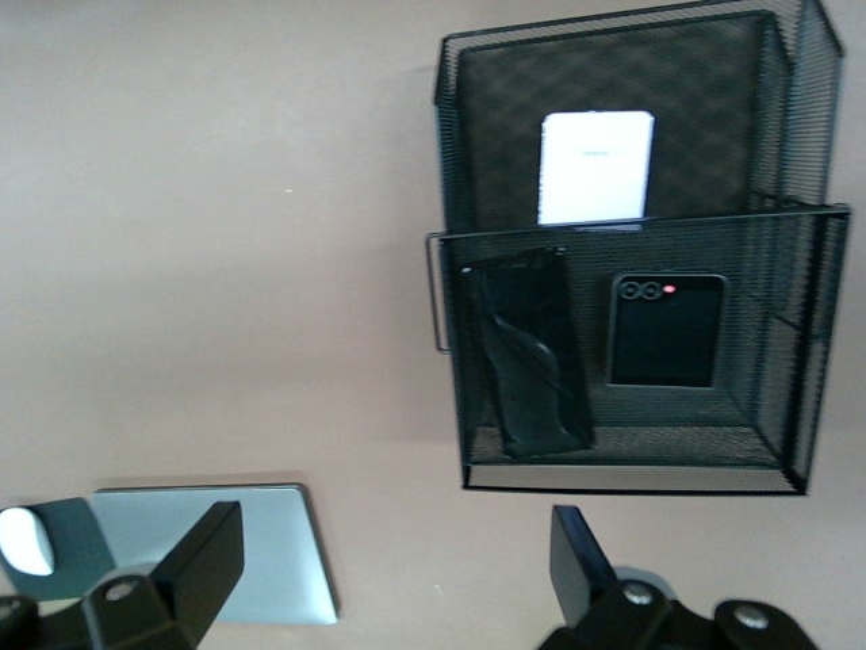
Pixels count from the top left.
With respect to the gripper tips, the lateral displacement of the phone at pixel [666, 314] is seventeen centimetres right.
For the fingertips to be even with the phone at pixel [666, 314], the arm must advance nineteen centimetres.
